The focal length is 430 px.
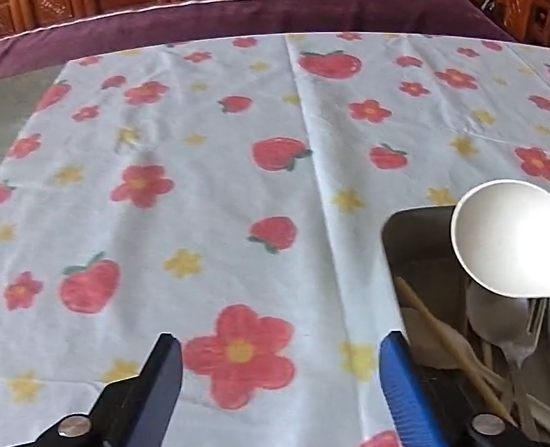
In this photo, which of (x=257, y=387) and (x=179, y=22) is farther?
(x=179, y=22)

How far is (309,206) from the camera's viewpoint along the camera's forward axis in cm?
34.1

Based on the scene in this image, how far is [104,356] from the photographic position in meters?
0.25

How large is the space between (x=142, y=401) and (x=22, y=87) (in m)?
0.62

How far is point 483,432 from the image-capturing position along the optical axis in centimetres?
7.1

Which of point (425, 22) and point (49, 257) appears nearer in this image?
point (49, 257)

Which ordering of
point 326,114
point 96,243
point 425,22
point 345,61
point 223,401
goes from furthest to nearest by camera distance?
point 425,22
point 345,61
point 326,114
point 96,243
point 223,401

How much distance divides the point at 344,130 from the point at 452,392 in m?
0.35

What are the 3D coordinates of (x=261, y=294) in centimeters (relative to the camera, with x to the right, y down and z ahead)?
(-0.9, 4.8, 28.5)

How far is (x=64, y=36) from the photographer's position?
0.97 m

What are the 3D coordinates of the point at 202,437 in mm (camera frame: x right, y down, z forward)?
(-41, 120, 219)

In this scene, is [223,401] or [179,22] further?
[179,22]

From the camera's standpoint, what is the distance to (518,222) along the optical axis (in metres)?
0.17

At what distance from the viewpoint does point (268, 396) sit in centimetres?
23.6

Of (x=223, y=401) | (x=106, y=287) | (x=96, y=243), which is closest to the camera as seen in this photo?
(x=223, y=401)

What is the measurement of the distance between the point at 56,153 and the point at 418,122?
0.38 meters

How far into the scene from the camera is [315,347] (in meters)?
0.26

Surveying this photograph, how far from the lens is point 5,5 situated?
1035mm

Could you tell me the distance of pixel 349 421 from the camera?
0.22 m

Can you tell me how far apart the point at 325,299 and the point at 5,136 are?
43.2 cm

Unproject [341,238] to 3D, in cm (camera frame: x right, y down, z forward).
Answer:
(4.9, 1.1, 31.6)

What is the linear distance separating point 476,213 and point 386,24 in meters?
0.85

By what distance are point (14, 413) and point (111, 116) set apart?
333mm
